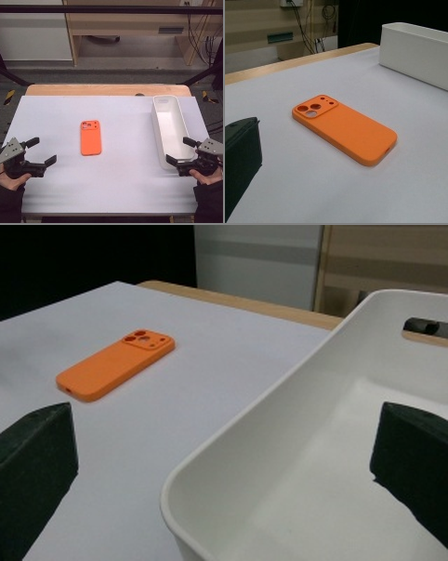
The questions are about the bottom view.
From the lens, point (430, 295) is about 259 mm away.
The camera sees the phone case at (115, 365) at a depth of 359 mm.
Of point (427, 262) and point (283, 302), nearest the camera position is point (427, 262).
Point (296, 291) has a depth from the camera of 1525 mm.
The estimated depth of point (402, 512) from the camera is 207 mm.
